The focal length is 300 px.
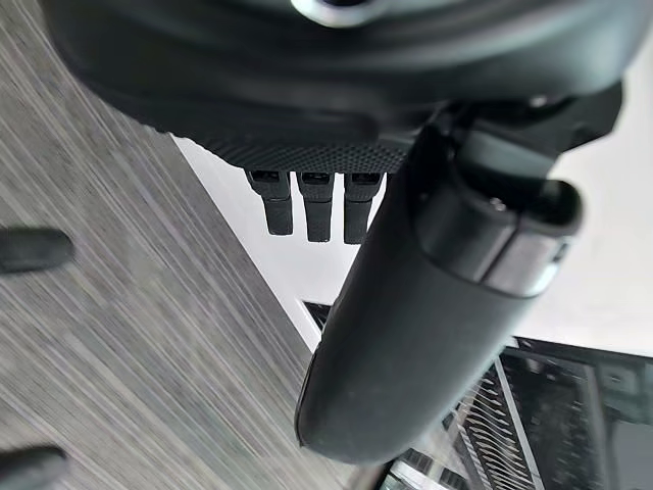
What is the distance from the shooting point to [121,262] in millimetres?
562

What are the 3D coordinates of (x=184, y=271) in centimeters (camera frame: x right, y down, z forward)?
(-32.8, 2.3, 63.5)

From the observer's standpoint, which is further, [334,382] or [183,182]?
[183,182]

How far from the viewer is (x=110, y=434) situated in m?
0.56

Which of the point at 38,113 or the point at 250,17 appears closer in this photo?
the point at 250,17

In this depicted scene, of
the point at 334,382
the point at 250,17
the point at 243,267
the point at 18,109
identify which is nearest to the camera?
the point at 250,17

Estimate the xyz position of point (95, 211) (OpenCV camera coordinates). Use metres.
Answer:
(-0.433, -0.084, 0.534)

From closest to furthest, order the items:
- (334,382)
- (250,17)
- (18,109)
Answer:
(250,17), (334,382), (18,109)

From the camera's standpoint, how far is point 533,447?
1.499ft

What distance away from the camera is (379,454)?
0.231ft

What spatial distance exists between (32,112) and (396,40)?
0.70 metres

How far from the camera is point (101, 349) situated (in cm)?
54.4

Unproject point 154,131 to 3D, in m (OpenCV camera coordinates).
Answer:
(-0.364, -0.251, 0.594)

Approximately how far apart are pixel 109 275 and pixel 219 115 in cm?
64.1

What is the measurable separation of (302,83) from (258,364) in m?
0.79

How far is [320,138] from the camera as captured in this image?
0.06 metres

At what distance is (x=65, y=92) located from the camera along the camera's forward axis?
504mm

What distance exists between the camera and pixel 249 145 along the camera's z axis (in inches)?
2.97

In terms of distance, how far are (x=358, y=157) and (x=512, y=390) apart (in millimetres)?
443

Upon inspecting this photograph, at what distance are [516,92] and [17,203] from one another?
2.269 ft

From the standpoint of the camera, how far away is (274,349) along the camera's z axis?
0.78m

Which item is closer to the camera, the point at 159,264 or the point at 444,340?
the point at 444,340
